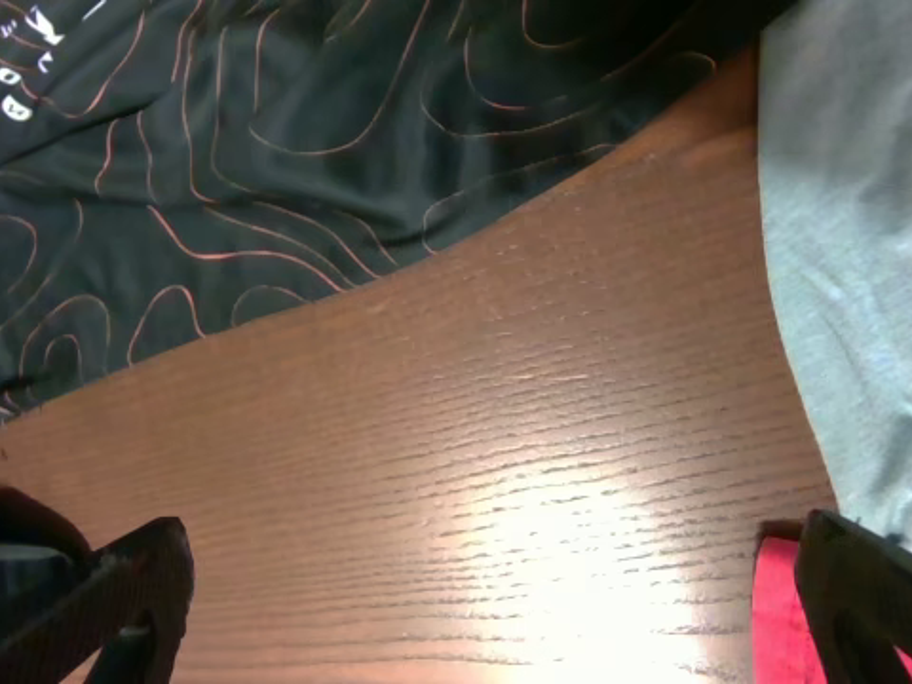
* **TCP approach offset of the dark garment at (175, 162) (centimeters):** 18
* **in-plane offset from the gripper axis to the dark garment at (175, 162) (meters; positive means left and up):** (0.13, 0.03)
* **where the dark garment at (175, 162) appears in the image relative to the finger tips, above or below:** above
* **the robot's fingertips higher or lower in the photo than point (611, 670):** higher
